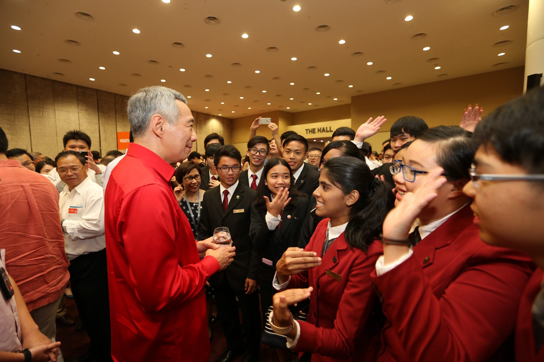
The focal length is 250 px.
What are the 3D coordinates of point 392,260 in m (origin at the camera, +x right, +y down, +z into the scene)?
(0.38, 0.25, 0.79)

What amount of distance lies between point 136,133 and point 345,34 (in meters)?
6.97

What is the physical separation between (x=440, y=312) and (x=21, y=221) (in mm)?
2624

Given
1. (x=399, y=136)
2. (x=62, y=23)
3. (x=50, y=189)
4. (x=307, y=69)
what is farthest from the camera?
(x=307, y=69)

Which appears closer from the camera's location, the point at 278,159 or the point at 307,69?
the point at 278,159

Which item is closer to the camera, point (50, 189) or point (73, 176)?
point (50, 189)

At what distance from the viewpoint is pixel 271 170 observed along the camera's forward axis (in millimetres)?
2566

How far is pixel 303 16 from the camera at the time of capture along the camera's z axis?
5871 millimetres

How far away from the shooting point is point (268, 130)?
16.3 meters

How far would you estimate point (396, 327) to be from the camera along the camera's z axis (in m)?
0.81

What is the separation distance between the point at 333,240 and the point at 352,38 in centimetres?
712

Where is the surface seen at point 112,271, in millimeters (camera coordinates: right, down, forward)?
(-860, 488, 1356)

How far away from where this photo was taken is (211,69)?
29.8 ft

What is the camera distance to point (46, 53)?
753 centimetres

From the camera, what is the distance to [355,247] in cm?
131

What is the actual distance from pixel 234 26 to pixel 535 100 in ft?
22.9

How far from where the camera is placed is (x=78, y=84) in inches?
416

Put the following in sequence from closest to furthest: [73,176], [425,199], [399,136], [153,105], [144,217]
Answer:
[425,199]
[144,217]
[153,105]
[73,176]
[399,136]

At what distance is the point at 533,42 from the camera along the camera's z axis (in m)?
3.12

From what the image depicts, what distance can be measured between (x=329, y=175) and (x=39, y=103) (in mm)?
12658

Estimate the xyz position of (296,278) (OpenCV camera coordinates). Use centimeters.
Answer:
(16, 64, 165)

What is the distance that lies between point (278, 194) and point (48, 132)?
12.0m

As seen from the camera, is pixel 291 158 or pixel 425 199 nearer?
pixel 425 199
